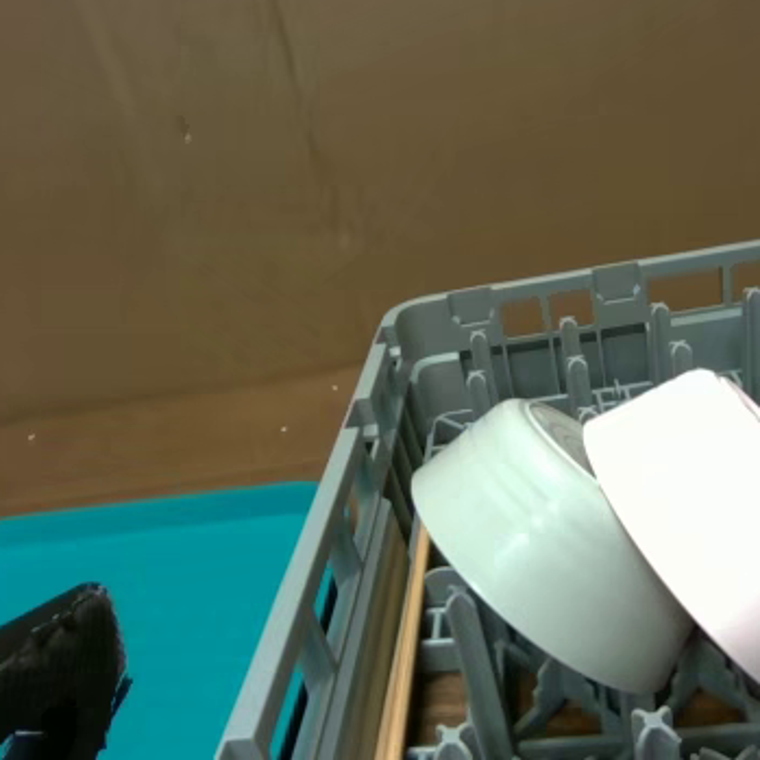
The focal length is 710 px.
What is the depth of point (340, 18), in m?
0.53
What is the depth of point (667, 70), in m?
0.52
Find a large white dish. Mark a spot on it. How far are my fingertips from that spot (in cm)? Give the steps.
Where the fingertips would meet: pixel (451, 624), depth ≈ 9.5 cm
Large white dish: pixel (530, 538), depth ≈ 22.1 cm
Forward = object depth - fingertip depth = 22.1 - 9.5 = 12.6 cm
Right of the fingertips ≈ 2.4 cm
Down from the fingertips ≈ 1.9 cm
Straight-line distance = √(forward² + right² + down²) = √(12.6² + 2.4² + 1.9²) = 13.0 cm
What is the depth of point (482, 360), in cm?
47.7
